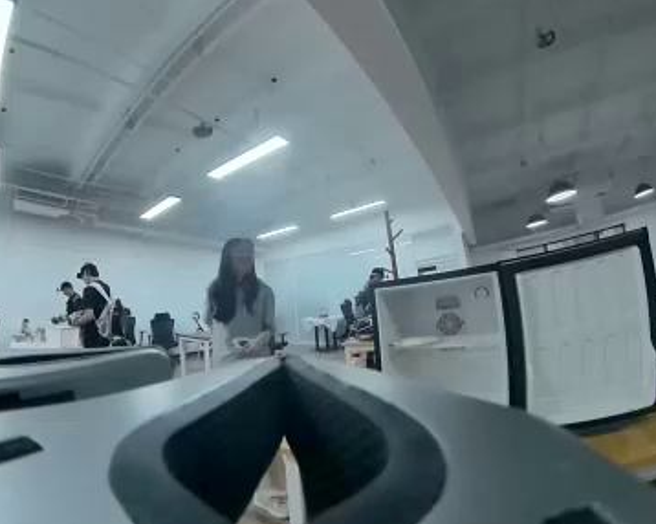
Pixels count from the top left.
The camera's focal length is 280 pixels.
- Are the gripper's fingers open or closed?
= Closed, tips touching
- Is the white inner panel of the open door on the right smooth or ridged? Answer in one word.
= Ridged
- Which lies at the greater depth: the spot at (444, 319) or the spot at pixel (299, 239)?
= spot at pixel (299, 239)
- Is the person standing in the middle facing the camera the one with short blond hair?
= No, the hair is long and dark
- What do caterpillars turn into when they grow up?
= Caterpillars turn into butterflies or moths.
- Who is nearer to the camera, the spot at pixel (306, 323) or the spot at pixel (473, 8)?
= spot at pixel (473, 8)
